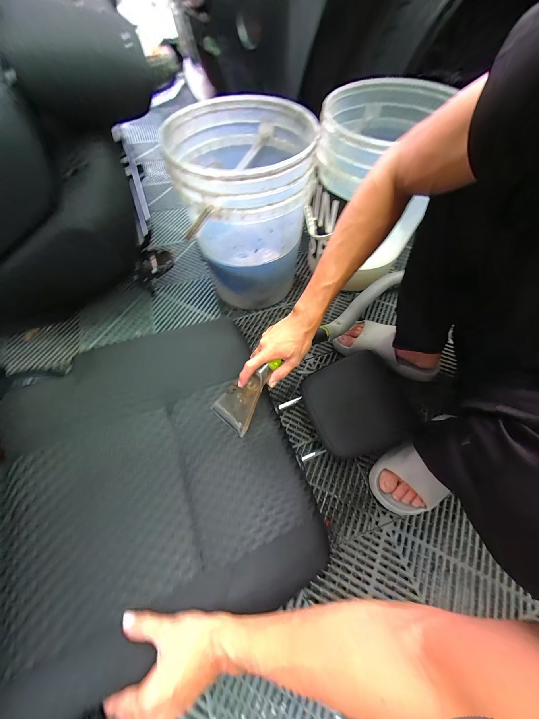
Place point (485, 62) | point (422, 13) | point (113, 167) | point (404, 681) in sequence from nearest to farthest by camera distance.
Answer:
point (404, 681)
point (113, 167)
point (422, 13)
point (485, 62)

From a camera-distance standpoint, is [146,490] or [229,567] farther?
[146,490]

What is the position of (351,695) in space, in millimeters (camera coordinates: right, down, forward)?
(76, 309, 210)

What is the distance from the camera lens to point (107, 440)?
41.9 centimetres

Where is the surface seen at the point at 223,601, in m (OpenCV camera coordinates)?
(-0.069, 0.363, 0.342)

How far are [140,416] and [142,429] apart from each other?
0.084 ft

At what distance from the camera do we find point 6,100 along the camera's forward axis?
0.304 meters

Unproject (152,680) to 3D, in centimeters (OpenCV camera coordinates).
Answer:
(-14.0, 38.6, 27.4)

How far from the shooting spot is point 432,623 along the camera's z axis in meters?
0.209

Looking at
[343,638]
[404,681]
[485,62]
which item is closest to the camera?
[404,681]

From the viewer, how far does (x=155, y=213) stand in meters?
0.921

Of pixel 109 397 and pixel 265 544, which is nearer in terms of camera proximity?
pixel 265 544

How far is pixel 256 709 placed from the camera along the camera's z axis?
37.3 cm

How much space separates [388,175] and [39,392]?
67.7 cm

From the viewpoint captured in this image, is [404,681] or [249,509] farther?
[249,509]

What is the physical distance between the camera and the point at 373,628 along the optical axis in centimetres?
22.7

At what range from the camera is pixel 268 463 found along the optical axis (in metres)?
0.450

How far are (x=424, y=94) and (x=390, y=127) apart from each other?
0.079m

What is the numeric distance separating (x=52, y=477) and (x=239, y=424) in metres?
0.326

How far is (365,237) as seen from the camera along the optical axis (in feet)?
1.127

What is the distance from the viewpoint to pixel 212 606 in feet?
1.110

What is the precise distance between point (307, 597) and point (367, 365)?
47.3 centimetres

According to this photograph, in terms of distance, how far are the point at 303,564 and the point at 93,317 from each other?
2.592ft
